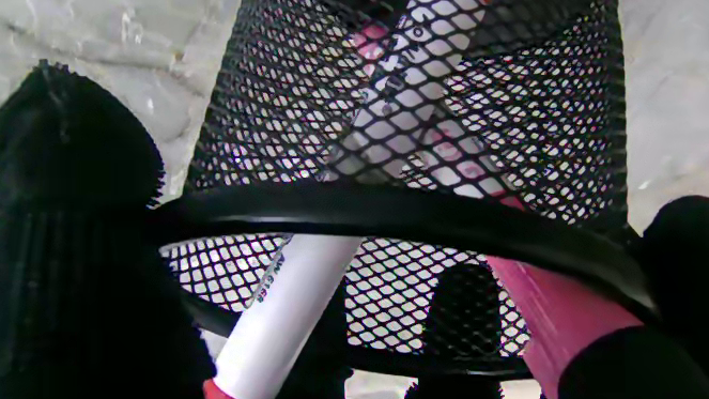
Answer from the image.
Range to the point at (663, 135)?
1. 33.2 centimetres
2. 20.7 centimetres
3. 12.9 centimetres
2. 20.7 centimetres
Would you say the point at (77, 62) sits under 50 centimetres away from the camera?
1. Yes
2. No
1. Yes
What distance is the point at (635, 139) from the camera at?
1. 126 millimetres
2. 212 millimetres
2. 212 millimetres
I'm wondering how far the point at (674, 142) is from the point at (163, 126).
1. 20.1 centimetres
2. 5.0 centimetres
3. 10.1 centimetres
1. 20.1 centimetres
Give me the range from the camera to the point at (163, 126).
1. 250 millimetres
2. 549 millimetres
1. 250 millimetres
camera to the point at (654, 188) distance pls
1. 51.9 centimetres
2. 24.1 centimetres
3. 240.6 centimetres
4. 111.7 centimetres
2. 24.1 centimetres
